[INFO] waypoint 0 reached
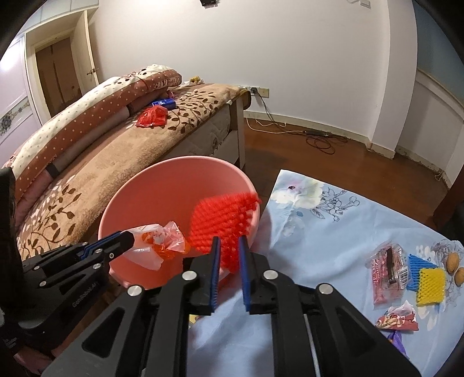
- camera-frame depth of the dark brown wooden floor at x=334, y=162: 1112 millimeters
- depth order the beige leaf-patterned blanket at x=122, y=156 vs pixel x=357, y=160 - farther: Pixel x=357, y=160
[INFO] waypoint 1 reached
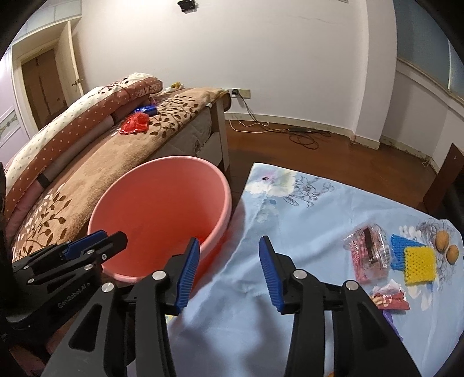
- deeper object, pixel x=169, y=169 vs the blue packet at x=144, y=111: The blue packet at x=144, y=111
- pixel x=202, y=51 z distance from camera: 1216 millimeters
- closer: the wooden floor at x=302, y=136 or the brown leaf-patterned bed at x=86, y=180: The brown leaf-patterned bed
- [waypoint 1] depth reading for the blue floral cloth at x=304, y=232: 220 millimeters
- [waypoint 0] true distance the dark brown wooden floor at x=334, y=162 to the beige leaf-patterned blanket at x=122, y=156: 1258 millimeters
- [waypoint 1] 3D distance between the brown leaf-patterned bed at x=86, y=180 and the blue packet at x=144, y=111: 321 millimeters
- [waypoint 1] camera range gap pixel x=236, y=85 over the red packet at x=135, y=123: 954 millimeters
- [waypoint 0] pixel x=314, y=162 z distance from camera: 1122 millimeters
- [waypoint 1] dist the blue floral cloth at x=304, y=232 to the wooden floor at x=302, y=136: 1376 millimeters
